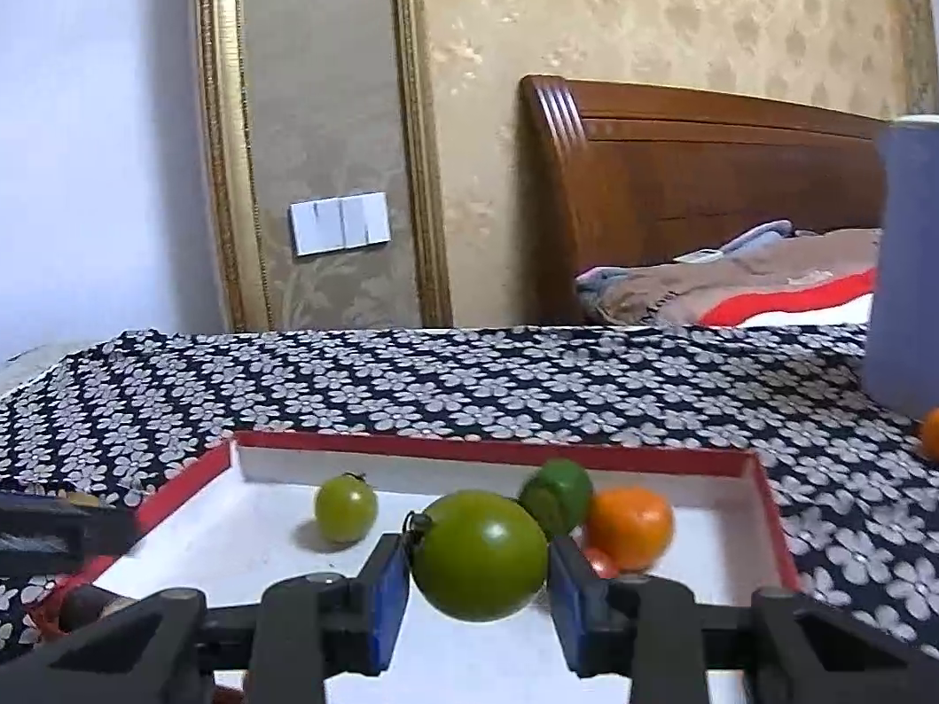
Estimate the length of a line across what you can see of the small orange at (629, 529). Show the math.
Actual size ≈ 4.1 cm
Endpoints: (585, 529), (673, 529)
Size in pixels = 673 − 585 = 88 px
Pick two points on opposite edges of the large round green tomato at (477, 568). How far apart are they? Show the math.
Actual size ≈ 2.8 cm
Endpoints: (462, 619), (500, 495)
Size in pixels = √((500 − 462)² + (619 − 495)²) = 130 px
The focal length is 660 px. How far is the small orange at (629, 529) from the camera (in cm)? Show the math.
Distance from the camera = focal length × actual size / size in pixels = 660 × 4.1 / 88 = 30.7 cm
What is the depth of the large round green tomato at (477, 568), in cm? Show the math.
Distance from the camera = focal length × actual size / size in pixels = 660 × 2.8 / 130 = 14.2 cm
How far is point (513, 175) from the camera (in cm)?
131.3
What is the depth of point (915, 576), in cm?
26.1
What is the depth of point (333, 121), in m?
1.06
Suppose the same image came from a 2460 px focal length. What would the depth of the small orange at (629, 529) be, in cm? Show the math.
Distance from the camera = focal length × actual size / size in pixels = 2460 × 4.1 / 88 = 114.6 cm
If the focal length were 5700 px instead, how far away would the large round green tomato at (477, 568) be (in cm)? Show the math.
Distance from the camera = focal length × actual size / size in pixels = 5700 × 2.8 / 130 = 122.8 cm
